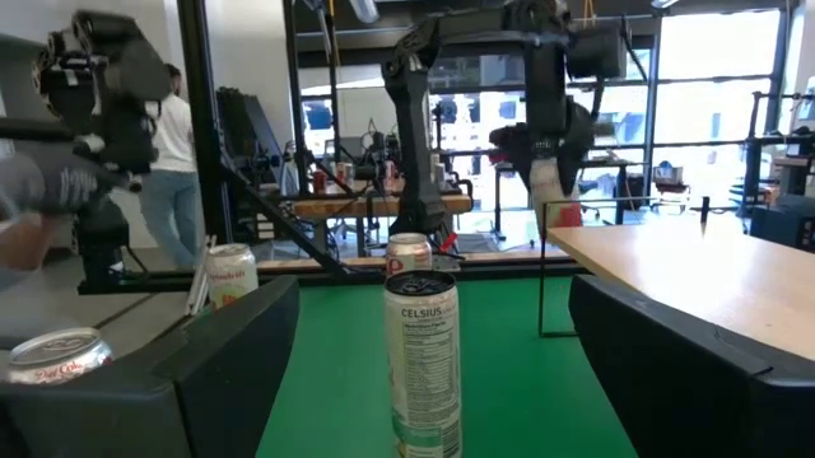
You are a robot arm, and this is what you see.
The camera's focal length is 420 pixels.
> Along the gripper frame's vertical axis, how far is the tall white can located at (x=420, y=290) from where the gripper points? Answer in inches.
Down 3.2 inches.
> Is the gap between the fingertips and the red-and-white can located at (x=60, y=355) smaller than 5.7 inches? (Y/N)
N.
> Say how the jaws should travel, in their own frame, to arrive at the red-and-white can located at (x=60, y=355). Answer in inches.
Left 10.6 inches, down 5.6 inches and forward 6.2 inches.
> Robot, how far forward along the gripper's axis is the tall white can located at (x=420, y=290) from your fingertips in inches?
Roughly 5.8 inches.
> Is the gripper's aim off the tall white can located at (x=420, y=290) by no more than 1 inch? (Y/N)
N.
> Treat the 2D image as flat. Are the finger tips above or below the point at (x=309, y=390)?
Above.
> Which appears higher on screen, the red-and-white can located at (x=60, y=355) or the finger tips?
The finger tips.
